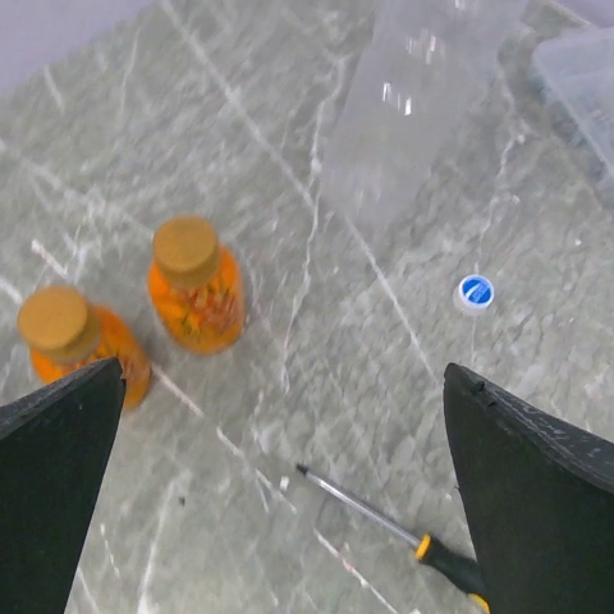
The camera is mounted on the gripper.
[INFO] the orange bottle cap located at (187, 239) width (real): 39 mm.
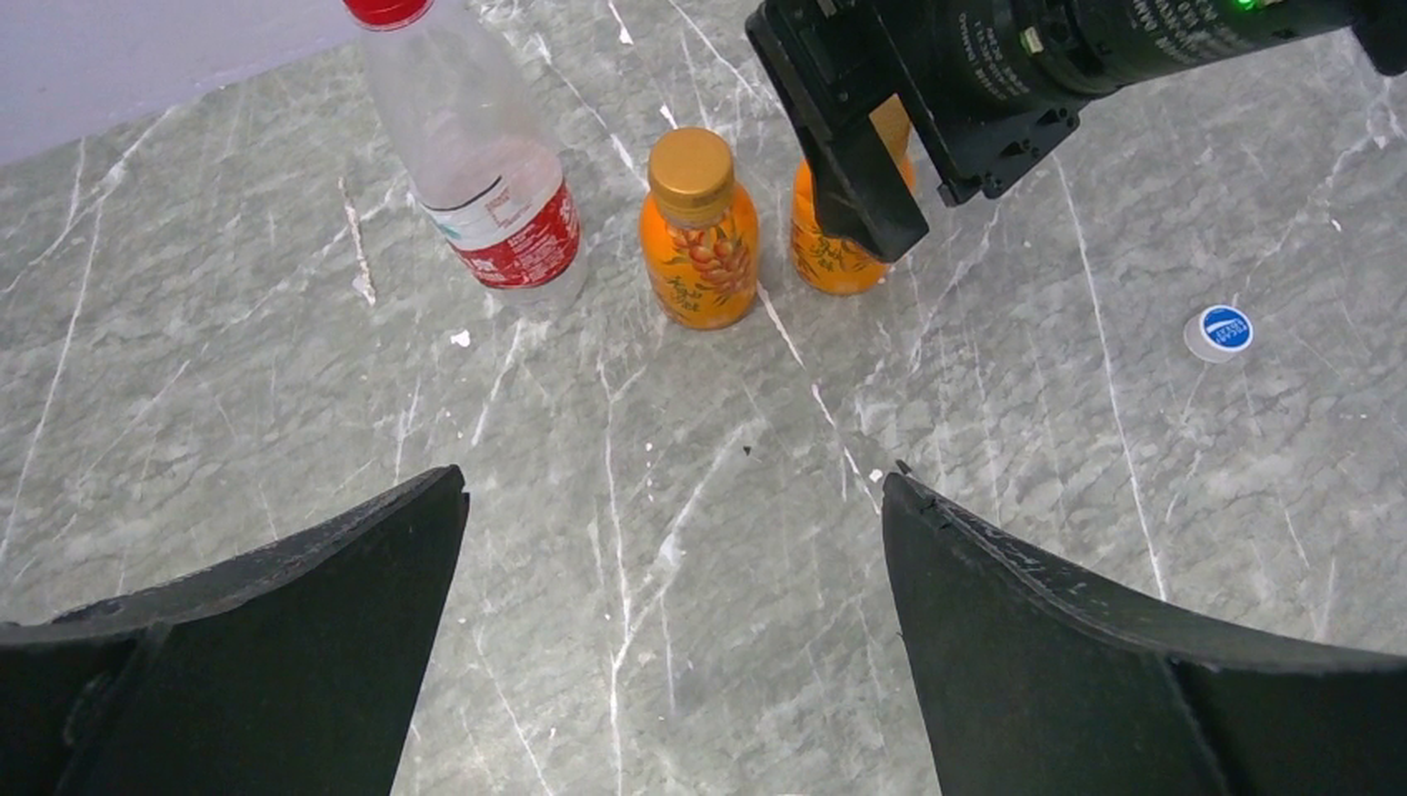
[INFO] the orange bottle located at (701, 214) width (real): 59 mm.
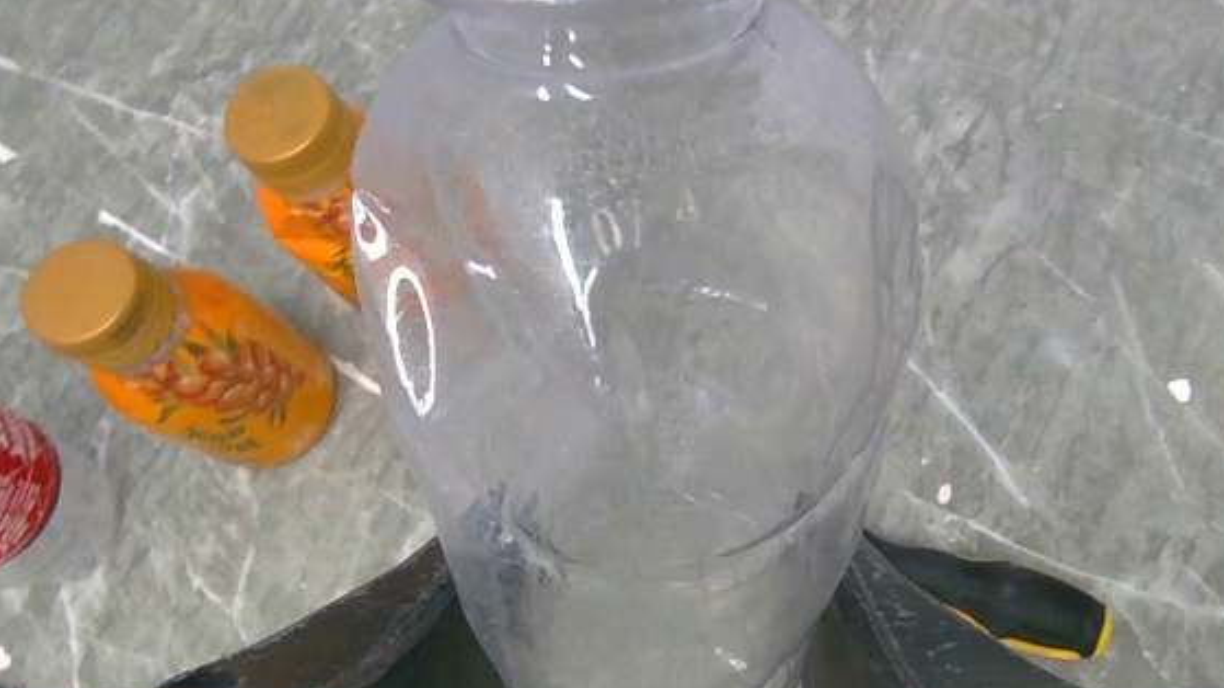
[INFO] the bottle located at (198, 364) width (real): 60 mm.
